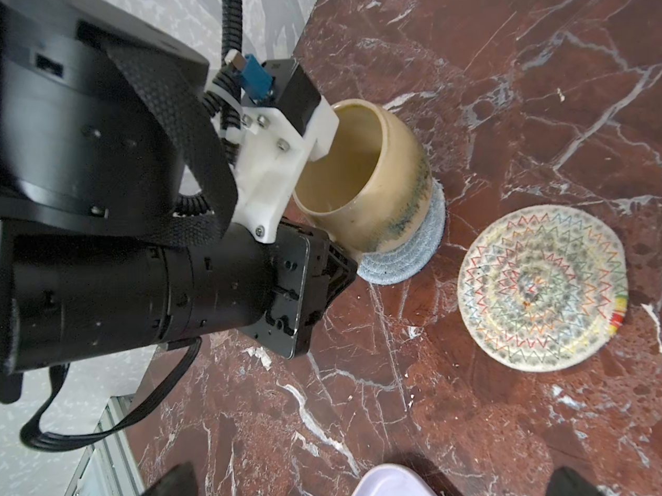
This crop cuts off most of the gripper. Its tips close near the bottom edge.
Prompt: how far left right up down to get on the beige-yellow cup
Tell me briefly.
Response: I'd say 0.8 cm to the right and 2.4 cm up.

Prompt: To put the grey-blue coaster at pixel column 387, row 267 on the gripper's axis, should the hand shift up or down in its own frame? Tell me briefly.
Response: Move the gripper down.

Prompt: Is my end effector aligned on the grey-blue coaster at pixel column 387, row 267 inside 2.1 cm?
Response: Nope.

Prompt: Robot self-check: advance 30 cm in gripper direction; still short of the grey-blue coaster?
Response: Nope.

